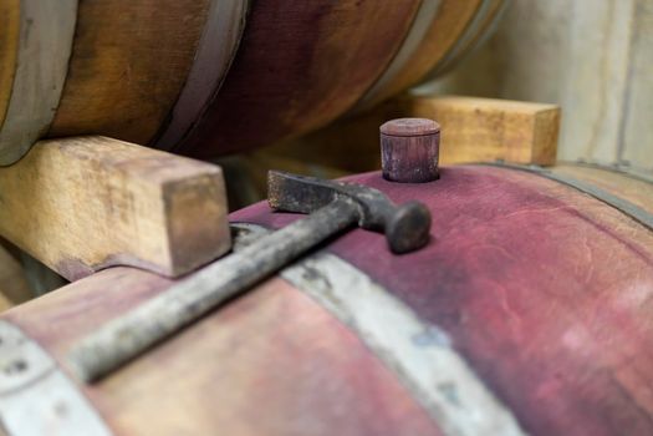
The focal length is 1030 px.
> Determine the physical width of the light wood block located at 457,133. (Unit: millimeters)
Approximately 67 millimeters.
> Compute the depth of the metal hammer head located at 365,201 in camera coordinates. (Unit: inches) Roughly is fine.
Approximately 28 inches.
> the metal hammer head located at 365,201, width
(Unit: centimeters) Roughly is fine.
Approximately 3 centimeters.
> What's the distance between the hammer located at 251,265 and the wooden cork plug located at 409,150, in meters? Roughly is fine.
Approximately 0.19 meters.
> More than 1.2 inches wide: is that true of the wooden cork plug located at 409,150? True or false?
True.
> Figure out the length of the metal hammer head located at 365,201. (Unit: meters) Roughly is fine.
Approximately 0.12 meters.
